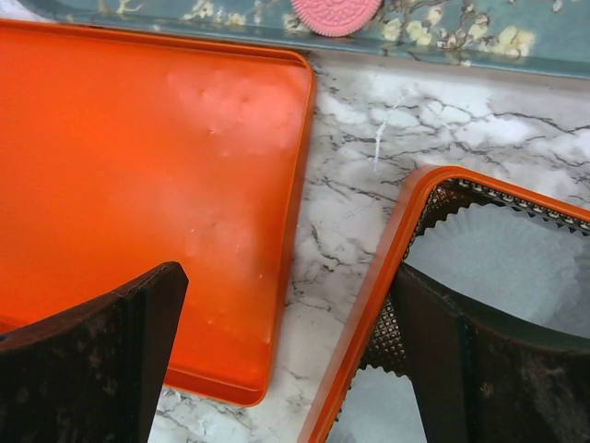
how far is the pink cookie away from the gripper tips
Report lengths in cm. Reply in plain English. 12.1 cm, roughly.
How far do I need to slide sideways to line up with the orange lid near (152,149)? Report lengths in cm. Reply in plain English. 8.0 cm to the left.
Along the approach axis only, how far from the fingertips to the orange lid near (152,149)? Report lengths in cm. Reply in plain English. About 9.0 cm.
